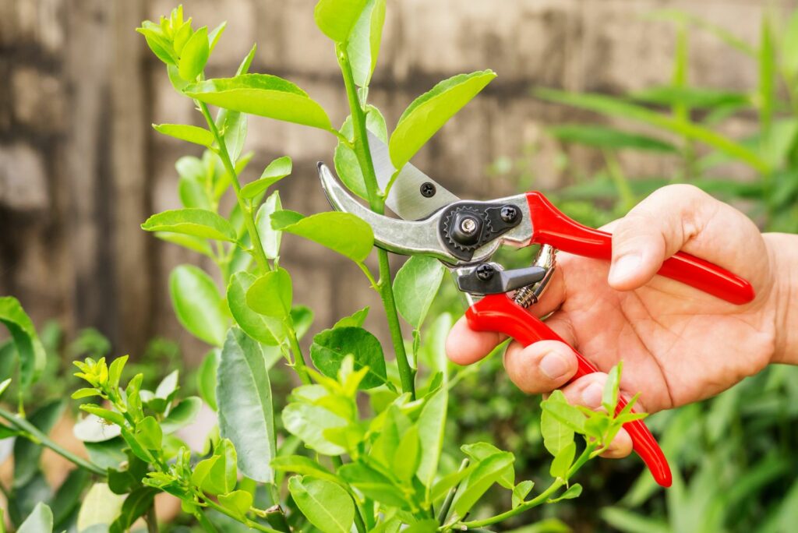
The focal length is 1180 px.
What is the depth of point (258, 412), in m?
0.453
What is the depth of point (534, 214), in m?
0.567
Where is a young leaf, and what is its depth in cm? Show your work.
Location: (246, 405)
Opposite edges: (234, 327), (261, 481)
Size in the image = √((261 − 234)² + (481 − 327)²) = 156 px
Physical size ≈ 6.0 cm
Distance = focal length × physical size / size in the image = 1180 × 6.0 / 156 = 45.4 cm
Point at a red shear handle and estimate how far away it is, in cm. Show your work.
Location: (602, 250)
Opposite edges: (531, 218), (753, 294)
Size in the image = √((753 − 531)² + (294 − 218)²) = 235 px
Physical size ≈ 11.5 cm
Distance = focal length × physical size / size in the image = 1180 × 11.5 / 235 = 57.7 cm
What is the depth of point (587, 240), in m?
0.576
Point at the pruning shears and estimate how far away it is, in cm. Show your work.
Location: (491, 279)
Opposite edges: (319, 164), (746, 301)
Size in the image = √((746 − 319)² + (301 − 164)²) = 448 px
Physical size ≈ 21.3 cm
Distance = focal length × physical size / size in the image = 1180 × 21.3 / 448 = 56.1 cm
